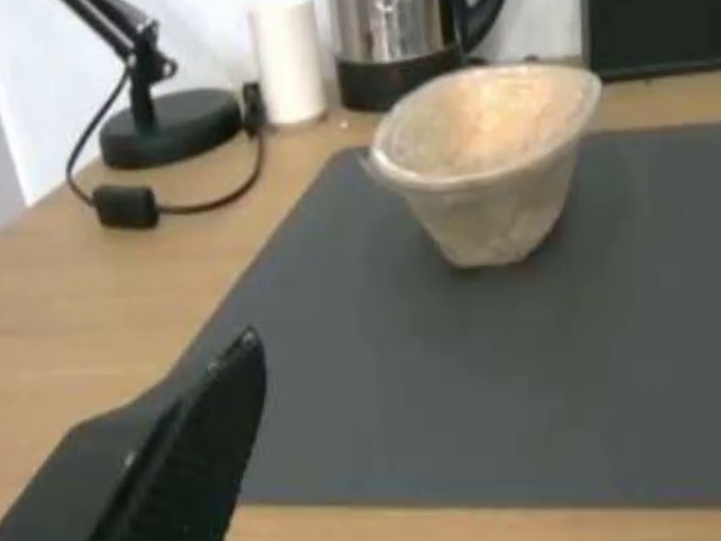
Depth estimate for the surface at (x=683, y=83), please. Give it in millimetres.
Approximately 694 mm.
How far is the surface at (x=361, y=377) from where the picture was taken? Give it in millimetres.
Approximately 391 mm.
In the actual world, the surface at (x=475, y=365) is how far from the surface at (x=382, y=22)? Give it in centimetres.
Approximately 44.7 cm.
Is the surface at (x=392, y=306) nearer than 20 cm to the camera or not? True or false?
False.
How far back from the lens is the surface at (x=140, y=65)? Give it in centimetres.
Approximately 79.1 cm.
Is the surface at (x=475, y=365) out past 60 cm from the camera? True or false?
False.
